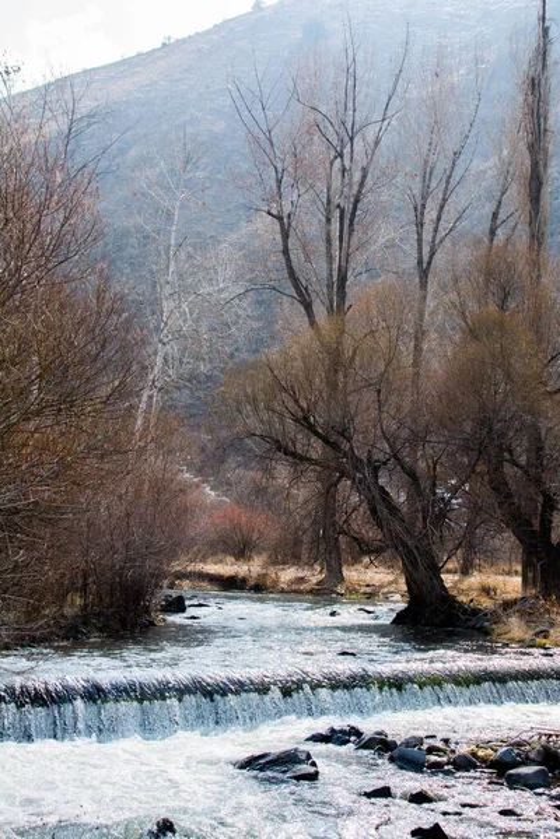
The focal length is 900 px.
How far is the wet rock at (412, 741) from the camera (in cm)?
868.4
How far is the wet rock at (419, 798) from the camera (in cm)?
709.0
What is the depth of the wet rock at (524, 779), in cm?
763.3
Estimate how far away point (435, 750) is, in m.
8.570
